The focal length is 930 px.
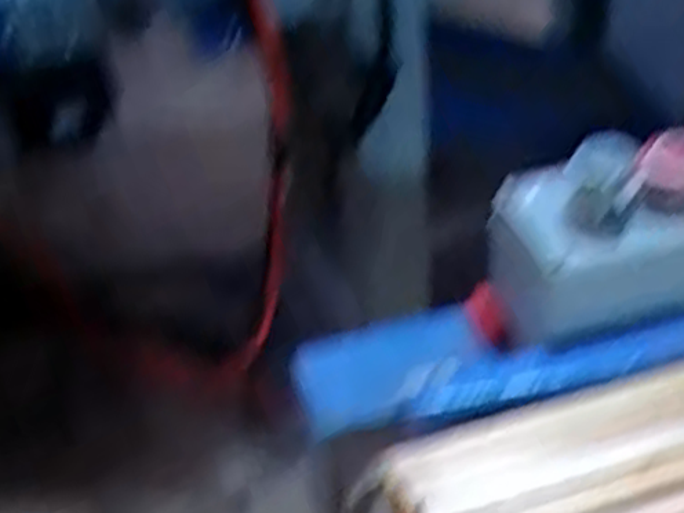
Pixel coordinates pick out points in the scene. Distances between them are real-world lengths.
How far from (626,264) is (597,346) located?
46mm

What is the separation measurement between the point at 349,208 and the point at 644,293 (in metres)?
0.964

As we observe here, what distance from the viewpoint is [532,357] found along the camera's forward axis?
0.487 metres

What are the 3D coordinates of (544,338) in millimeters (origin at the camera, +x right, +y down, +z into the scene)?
(106, 43, 487)

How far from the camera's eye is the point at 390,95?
1295 millimetres

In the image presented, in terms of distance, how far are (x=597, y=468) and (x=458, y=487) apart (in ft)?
0.219

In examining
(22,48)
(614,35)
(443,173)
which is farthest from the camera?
(614,35)

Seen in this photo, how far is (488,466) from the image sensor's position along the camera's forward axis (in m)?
0.436

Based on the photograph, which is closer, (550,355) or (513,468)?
(513,468)

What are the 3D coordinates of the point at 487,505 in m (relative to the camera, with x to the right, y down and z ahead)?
(0.066, 0.113, 0.422)

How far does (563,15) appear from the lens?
182.3 centimetres

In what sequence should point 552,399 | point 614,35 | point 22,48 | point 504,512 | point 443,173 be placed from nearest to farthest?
point 504,512 < point 552,399 < point 22,48 < point 443,173 < point 614,35

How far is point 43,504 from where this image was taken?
152.1 centimetres

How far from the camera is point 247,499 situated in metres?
1.527

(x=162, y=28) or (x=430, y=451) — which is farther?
(x=162, y=28)

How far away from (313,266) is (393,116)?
0.910ft

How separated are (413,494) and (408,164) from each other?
3.360 ft

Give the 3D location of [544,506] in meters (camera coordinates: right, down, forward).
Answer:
(0.092, 0.114, 0.422)

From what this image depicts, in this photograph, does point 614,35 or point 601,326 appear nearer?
point 601,326

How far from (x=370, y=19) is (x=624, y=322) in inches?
30.84

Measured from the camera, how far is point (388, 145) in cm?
137.5

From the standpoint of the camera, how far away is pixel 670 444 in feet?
1.452

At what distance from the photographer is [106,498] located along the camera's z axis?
151.9cm
